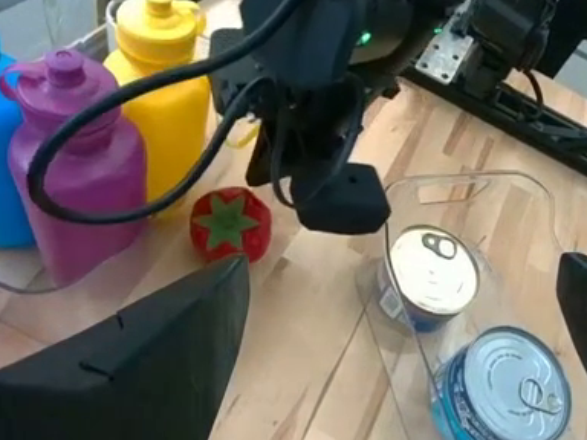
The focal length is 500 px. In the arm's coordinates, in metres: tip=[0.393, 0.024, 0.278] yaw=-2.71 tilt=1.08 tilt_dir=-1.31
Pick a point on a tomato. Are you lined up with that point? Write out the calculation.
Tomato: at (231, 223)
Spot straight below the gripper: below the image
Gap right in the image ≈ -0.044 m
Gap up in the image ≈ 0.170 m
Image right, in the arm's axes = (cos(yaw), sin(yaw)) = (cos(-2.71), sin(-2.71)) = (-0.908, -0.418)
Image up, in the arm's axes = (-sin(yaw), cos(yaw)) = (0.418, -0.908)
Move = gap right * image right + gap up * image up = -0.044 * (-0.908, -0.418) + 0.170 * (0.418, -0.908) = (0.111, -0.136) m
Target = tip + move = (0.393, 0.024) + (0.111, -0.136) = (0.504, -0.112) m
Length of the move = sqrt(0.111^2 + (-0.136)^2) = 0.176 m
Lined up (within 0.02 m)? 0.176 >= 0.02, so no
